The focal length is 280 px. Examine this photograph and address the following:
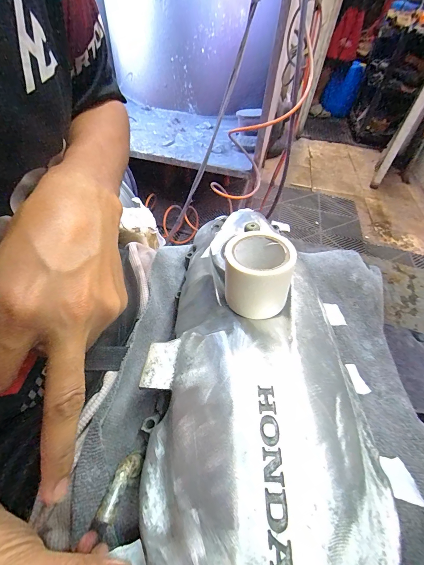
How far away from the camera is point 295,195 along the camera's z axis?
1614 millimetres

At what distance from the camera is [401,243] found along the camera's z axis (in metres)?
1.313

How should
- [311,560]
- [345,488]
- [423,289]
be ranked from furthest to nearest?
1. [423,289]
2. [345,488]
3. [311,560]

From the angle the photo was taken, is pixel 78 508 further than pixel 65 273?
Yes

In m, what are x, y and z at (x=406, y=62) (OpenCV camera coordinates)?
(1.431, -1.618, 2.049)

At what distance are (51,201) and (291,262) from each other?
16.1 cm

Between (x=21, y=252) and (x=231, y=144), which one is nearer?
(x=21, y=252)

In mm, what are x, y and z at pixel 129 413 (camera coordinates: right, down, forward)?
(-69, 108, 231)

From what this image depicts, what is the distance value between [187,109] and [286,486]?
4.809ft

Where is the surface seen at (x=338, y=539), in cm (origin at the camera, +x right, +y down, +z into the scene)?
(5.7, 11.6, 12.6)

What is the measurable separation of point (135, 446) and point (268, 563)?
0.418 ft

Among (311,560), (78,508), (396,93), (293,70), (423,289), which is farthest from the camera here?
(396,93)

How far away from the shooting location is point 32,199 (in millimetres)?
169

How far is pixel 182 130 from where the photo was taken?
1180 millimetres

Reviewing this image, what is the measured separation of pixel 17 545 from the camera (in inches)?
5.57

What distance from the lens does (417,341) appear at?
0.883 m

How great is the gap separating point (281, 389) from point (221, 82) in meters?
1.378

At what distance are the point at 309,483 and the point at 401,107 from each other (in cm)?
258.6

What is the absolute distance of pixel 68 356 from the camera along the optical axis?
151 millimetres

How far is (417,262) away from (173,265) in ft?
4.276

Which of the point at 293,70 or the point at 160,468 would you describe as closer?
the point at 160,468

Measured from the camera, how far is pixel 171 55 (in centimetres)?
114.3

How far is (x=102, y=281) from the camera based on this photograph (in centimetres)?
17.0
